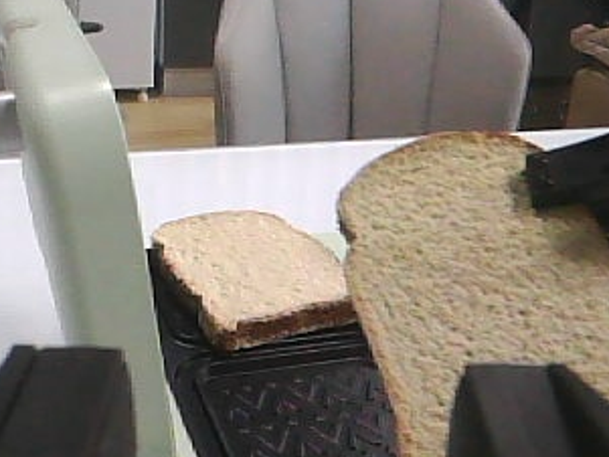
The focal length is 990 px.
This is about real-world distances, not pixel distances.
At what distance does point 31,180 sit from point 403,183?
0.486 ft

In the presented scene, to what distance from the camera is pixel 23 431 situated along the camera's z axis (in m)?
0.10

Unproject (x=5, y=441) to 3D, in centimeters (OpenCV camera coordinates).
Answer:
(-2.8, 2.0, 9.3)

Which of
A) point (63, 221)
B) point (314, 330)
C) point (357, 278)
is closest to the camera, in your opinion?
point (63, 221)

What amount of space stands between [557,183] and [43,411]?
323mm

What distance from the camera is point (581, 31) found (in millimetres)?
1980

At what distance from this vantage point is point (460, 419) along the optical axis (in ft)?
0.38

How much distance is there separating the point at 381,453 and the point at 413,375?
11.1 cm

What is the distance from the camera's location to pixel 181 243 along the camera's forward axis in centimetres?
61.6

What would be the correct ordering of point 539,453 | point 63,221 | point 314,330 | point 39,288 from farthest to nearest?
point 39,288
point 314,330
point 63,221
point 539,453

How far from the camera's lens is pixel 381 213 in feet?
1.31

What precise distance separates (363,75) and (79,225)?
3.931ft

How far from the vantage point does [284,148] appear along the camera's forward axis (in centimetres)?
99.5

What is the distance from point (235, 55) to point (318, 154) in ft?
1.33

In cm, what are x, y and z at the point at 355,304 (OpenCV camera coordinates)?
(2.0, 2.9, 38.7)

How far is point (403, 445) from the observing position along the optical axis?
365 mm

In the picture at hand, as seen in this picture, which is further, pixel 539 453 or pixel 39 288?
pixel 39 288

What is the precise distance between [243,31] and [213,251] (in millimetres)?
805

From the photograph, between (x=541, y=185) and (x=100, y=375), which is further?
(x=541, y=185)

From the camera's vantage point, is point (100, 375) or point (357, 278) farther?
point (357, 278)

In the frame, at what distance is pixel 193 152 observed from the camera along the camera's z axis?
963 millimetres

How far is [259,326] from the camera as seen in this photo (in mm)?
540

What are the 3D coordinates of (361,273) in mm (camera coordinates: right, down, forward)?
(22, 18, 390)
